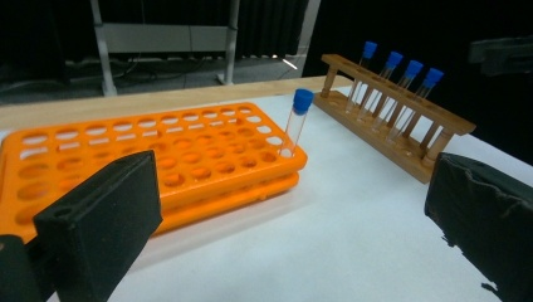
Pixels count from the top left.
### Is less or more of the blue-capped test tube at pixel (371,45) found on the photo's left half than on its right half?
less

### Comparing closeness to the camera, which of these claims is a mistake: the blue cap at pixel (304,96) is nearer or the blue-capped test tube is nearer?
the blue-capped test tube is nearer

